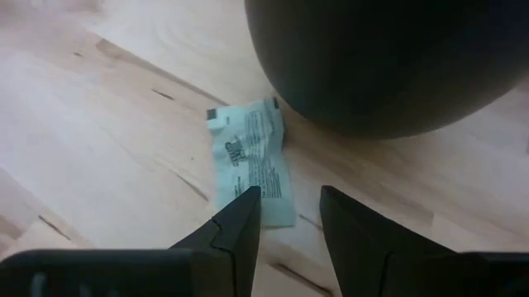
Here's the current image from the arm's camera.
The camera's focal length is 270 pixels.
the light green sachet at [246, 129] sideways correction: Left by 20 mm
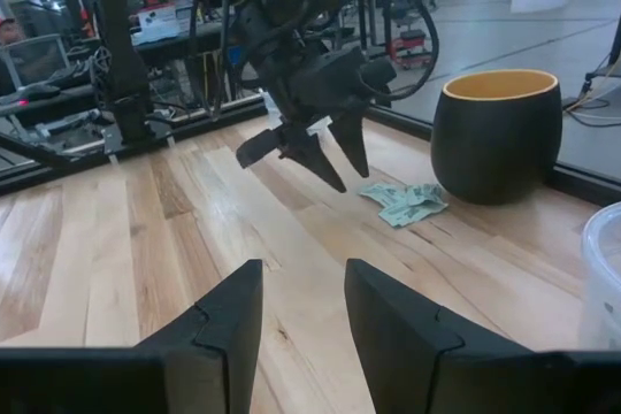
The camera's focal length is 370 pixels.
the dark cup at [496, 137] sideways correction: Right by 175 mm
